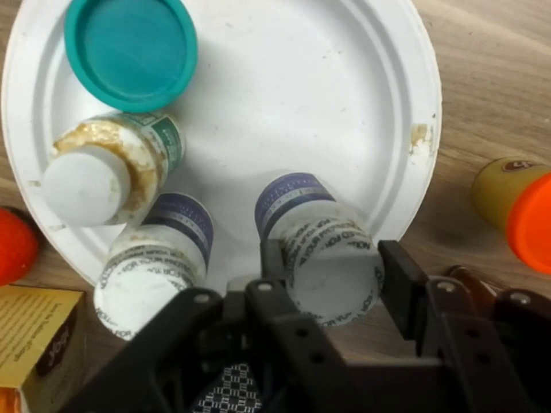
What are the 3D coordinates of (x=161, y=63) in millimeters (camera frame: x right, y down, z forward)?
(-46, -57, 166)

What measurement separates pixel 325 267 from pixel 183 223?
7.6 centimetres

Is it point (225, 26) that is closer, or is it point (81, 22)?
point (81, 22)

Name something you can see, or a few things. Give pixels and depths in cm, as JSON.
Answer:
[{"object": "green-label bottle", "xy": [160, 137], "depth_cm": 17.8}, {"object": "teal-lidded jar", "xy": [131, 51], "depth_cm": 16.5}]

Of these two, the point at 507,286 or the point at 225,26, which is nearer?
the point at 225,26

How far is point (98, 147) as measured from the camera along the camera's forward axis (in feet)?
0.467

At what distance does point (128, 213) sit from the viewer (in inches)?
6.31

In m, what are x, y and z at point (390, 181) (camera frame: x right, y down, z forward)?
(0.061, -0.013, 0.229)

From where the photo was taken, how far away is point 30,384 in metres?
0.193

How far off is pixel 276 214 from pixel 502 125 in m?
0.142

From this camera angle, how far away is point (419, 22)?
0.196 m

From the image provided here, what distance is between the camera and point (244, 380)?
0.752 feet

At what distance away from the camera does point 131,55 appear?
165 millimetres

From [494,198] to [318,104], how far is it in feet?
0.337

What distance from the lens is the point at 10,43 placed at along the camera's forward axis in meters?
0.192

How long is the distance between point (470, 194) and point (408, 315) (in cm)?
13.8

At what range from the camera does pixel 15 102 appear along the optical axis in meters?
0.201

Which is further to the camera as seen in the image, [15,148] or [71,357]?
[71,357]
